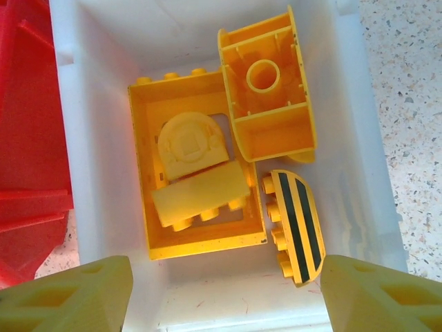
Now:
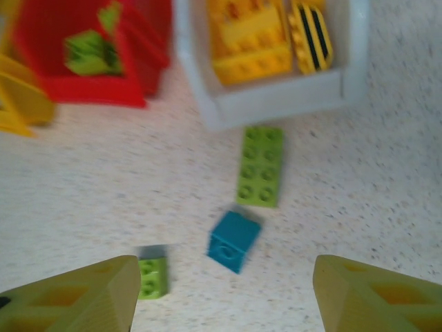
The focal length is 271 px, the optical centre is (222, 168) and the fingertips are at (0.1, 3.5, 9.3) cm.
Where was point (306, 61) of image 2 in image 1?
[289, 257]
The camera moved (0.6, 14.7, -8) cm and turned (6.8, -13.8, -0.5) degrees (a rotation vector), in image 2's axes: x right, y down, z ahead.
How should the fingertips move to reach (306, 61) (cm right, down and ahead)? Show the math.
Match in image 1: (289, 257)
Lens distortion: small
Without the rotation = (289, 257) rotated by (-6.8, 13.8, 0.5) degrees = (369, 306)
Parallax in y = 306 - 61 = 245 px
Pixels from centre = 306 - 168 = 138 px
Depth = (focal length · move down - pixels from centre · move ahead) / parallax = (271 · 14.7 - 138 · (-8)) / 245 = (3983.7 - (-1104)) / 245 = 5087.7 / 245 = 20.8 cm
Right of the camera ≈ 6.5 cm
Down from the camera ≈ -8.3 cm
Offset = (right, down, depth) - fingertips = (6.5, -8.3, 20.8) - (0.1, 3.5, 9.3) = (6.4, -11.8, 11.5) cm
Would the fingertips close on that exact spot? no
